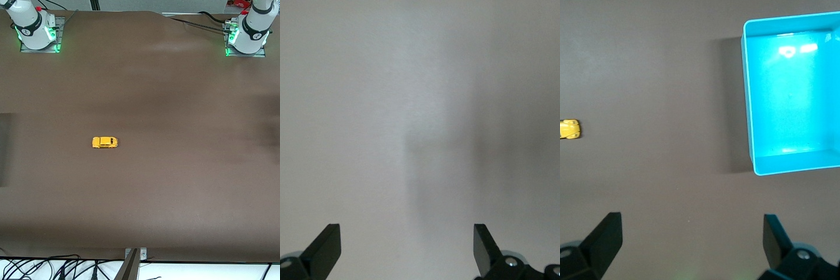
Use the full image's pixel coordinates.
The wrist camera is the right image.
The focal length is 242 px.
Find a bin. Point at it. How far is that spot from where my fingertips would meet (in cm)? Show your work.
Where the fingertips would meet: pixel (695, 219), depth ≈ 16.4 cm
Bin: pixel (803, 92), depth ≈ 59.9 cm
Ahead = object depth − fingertip depth = 59.9 − 16.4 = 43.5 cm
Right of the fingertips ≈ 24.0 cm
Down from the fingertips ≈ -15.6 cm
Straight-line distance = √(ahead² + right² + down²) = √(43.5² + 24.0² + (-15.6)²) = 52.1 cm
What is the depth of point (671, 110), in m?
0.597
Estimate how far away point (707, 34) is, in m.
0.568
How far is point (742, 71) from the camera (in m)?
0.586
